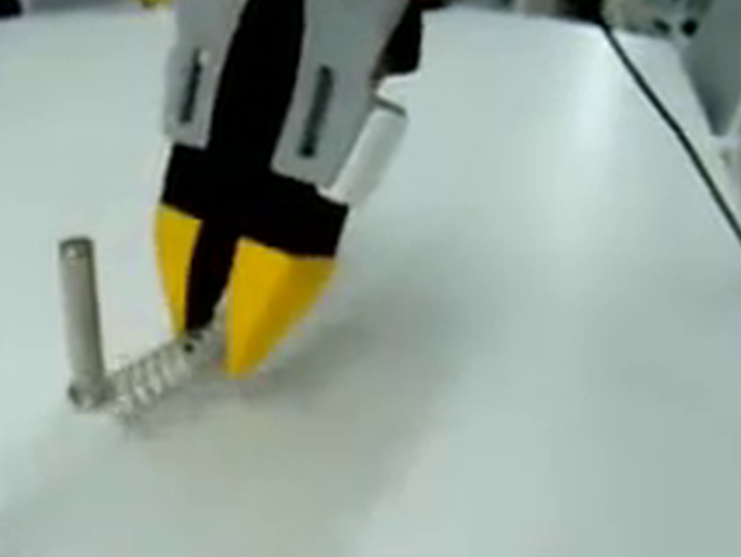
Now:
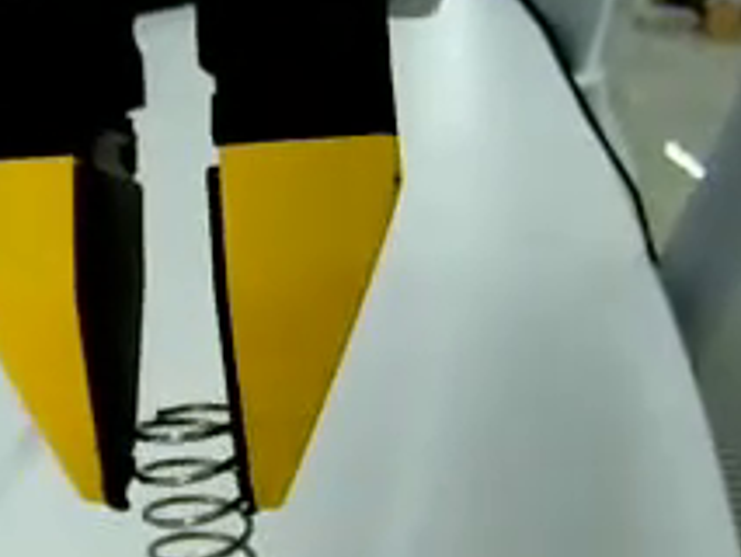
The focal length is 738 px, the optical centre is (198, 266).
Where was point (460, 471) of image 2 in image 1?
[579, 417]
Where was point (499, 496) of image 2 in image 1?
[608, 442]
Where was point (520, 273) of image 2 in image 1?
[645, 282]
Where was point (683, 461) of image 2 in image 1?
out of view
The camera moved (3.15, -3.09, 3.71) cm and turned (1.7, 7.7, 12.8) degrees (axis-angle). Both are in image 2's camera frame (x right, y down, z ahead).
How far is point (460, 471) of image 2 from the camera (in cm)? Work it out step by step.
Same point in image 1: (579, 417)
Lens distortion: too large to triangulate
Depth by eye ≈ 21.6 cm
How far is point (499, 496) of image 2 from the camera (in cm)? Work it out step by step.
Same point in image 1: (608, 442)
Lens distortion: too large to triangulate
Depth by eye ≈ 20.3 cm
